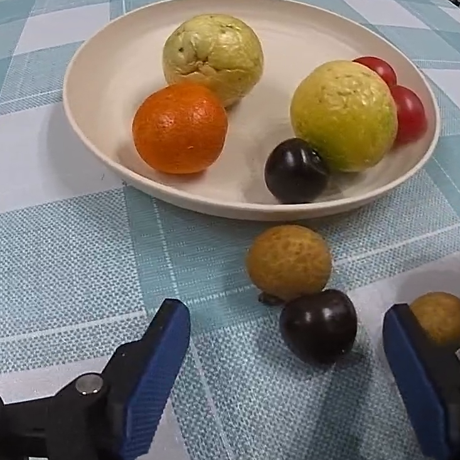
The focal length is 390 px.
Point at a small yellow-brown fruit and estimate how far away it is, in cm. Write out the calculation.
Position in the image: (287, 263)
Edge pixels: (248, 274), (328, 249)
Span in the image = sqrt((328 - 248)**2 + (274 - 249)**2) = 84 px
Real span ~ 2.8 cm
Depth = focal length * real span / span in the image = 390 * 2.8 / 84 = 13.0 cm
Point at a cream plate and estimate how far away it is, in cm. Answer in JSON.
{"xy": [113, 71], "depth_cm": 19.8}
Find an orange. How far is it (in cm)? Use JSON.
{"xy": [179, 127], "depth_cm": 14.2}
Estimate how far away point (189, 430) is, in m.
0.106
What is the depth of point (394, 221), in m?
0.174
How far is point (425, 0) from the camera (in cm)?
41.5
